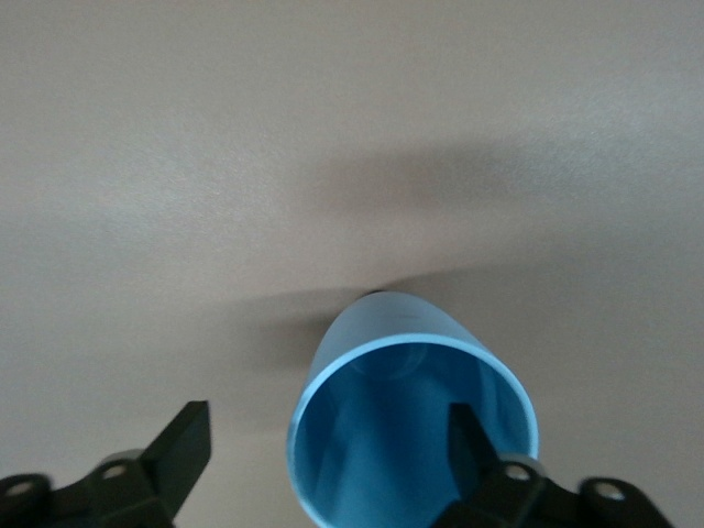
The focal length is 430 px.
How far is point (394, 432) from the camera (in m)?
0.190
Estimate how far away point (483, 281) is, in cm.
22.0
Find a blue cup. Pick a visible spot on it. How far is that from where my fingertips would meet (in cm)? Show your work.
Where the fingertips would meet: at (328, 429), depth ≈ 16.4 cm
Blue cup: at (394, 360), depth ≈ 22.5 cm
Forward = object depth - fingertip depth = 22.5 - 16.4 = 6.1 cm
Right of the fingertips ≈ 3.1 cm
Down from the fingertips ≈ -1.4 cm
Total distance = √(forward² + right² + down²) = √(6.1² + 3.1² + (-1.4)²) = 7.0 cm
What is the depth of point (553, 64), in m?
0.201
